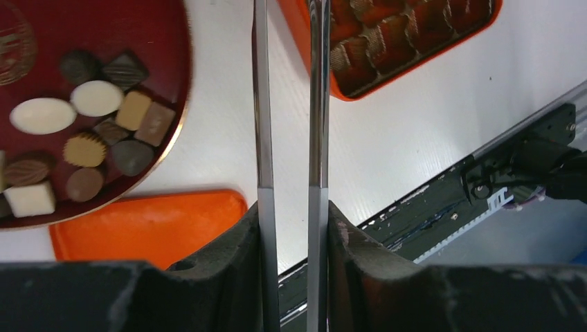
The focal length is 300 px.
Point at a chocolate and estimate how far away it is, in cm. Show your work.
Pixel: (158, 120)
Endpoints: (146, 142), (164, 106)
Size in the image = sqrt((164 - 146)**2 + (142 - 106)**2) = 40 px
Actual size ~ 3.6 cm
Depth = focal length * actual size / size in the image = 300 * 3.6 / 40 = 27.0 cm
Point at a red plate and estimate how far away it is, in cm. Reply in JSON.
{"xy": [104, 27], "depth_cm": 23.6}
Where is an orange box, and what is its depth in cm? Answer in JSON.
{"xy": [390, 34], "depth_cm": 27.2}
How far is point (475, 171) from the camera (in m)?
0.421
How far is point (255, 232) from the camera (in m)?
0.102
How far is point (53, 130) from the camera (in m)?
0.237
